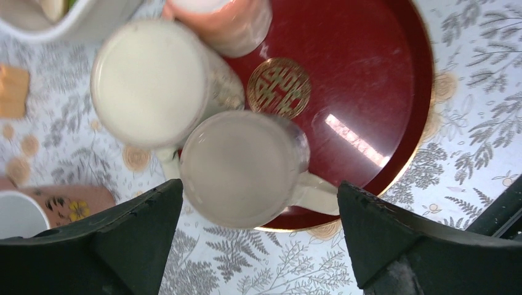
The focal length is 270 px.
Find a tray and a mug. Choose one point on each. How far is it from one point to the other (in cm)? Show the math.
Tray: pixel (341, 61), depth ≈ 28.1 cm
Mug: pixel (247, 178), depth ≈ 16.2 cm
Gap in the image plane ≈ 14.7 cm
Depth gap = 28.1 − 16.2 = 11.9 cm
Straight-line distance = √(gap in the image plane² + depth gap²) = √(14.7² + 11.9²) = 18.9 cm
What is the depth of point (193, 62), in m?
0.19
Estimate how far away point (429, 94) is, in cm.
24.9
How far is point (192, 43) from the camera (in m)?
0.19
